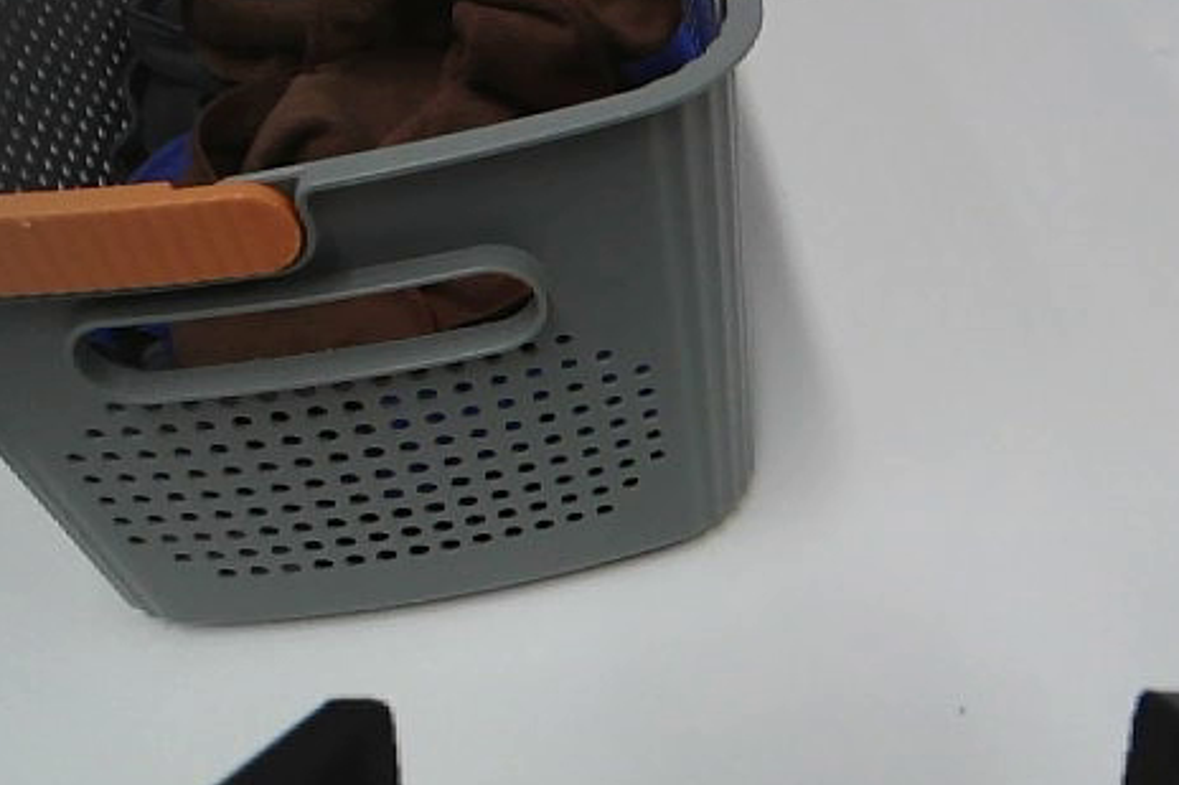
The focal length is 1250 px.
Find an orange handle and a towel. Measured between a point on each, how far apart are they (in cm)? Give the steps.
Orange handle: pixel (115, 237), depth ≈ 28.5 cm
Towel: pixel (435, 41), depth ≈ 45.6 cm
Difference in the image plane ≈ 10.4 cm
Depth difference = 45.6 - 28.5 = 17.1 cm
Total distance = √(difference in the image plane² + depth difference²) = √(10.4² + 17.1²) = 20.0 cm
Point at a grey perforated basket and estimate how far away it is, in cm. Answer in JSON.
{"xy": [407, 458], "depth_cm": 37.1}
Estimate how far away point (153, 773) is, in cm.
40.3
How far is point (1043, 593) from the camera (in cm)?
42.8
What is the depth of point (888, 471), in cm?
46.9
